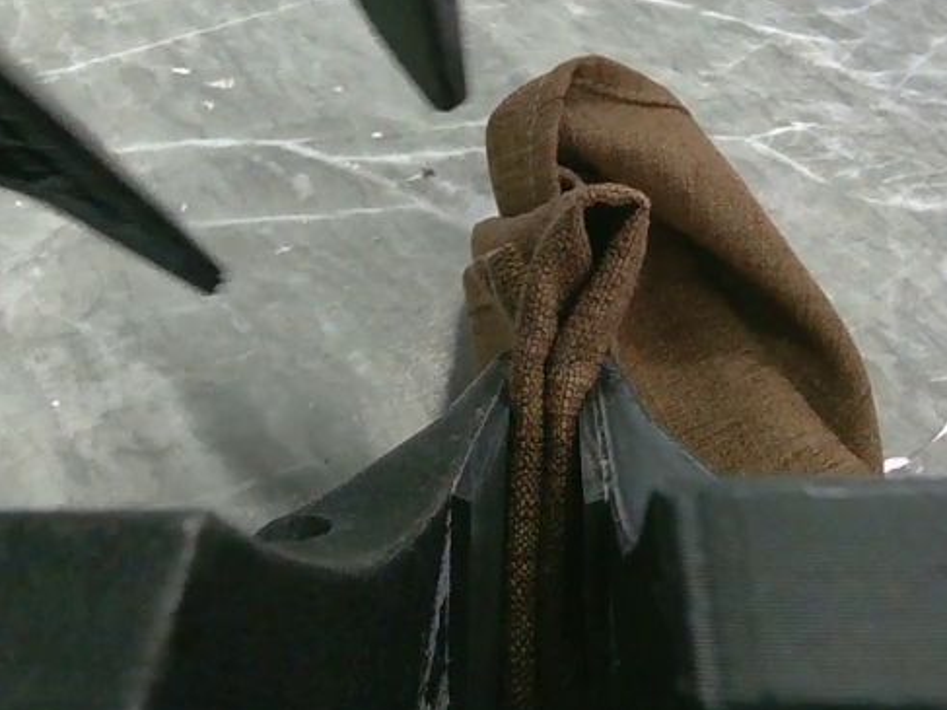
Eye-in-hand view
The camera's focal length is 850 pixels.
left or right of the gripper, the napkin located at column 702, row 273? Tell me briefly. The napkin located at column 702, row 273 lies to the gripper's right.
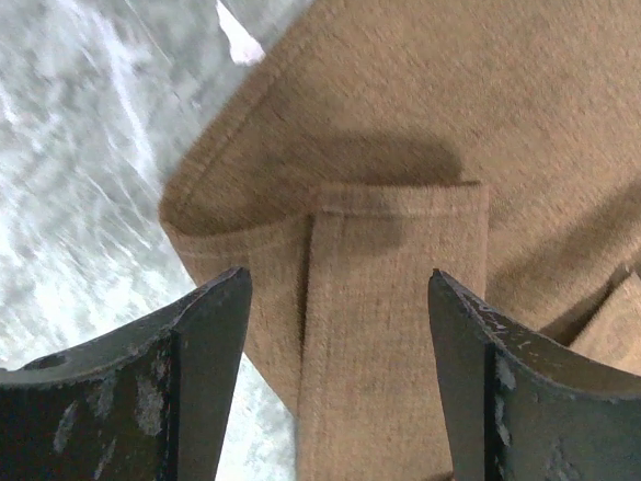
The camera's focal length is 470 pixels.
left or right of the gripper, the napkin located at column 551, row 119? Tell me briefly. The napkin located at column 551, row 119 lies to the gripper's right.
